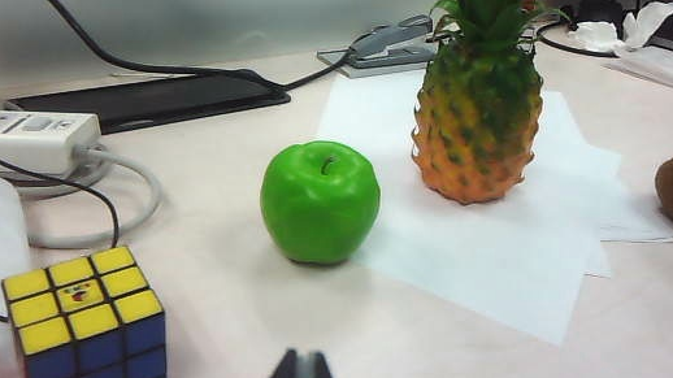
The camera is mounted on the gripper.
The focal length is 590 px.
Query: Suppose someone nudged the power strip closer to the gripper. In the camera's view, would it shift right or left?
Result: right
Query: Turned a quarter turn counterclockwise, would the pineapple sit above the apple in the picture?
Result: yes
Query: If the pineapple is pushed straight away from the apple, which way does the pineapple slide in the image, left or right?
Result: right
